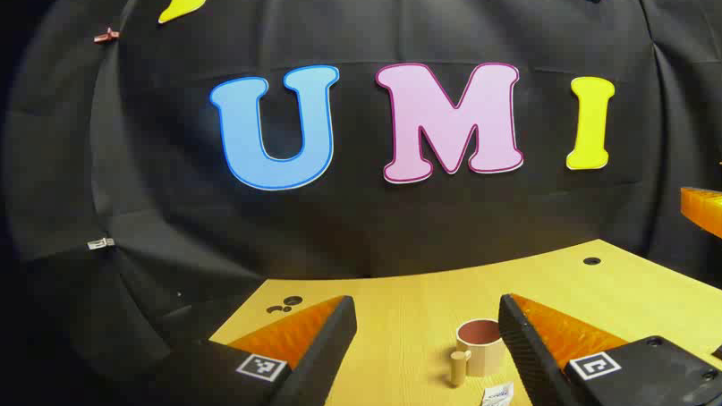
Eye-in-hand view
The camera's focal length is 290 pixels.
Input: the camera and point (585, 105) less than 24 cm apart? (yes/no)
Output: no
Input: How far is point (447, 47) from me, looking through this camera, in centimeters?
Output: The depth is 55.5 cm.
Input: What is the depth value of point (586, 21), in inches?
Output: The depth is 17.8 in.
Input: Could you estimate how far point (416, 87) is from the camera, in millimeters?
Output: Somewhere near 594 mm.
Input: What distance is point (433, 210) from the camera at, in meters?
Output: Maybe 0.679 m.
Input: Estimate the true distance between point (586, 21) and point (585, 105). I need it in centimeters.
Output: Roughly 30.8 cm.
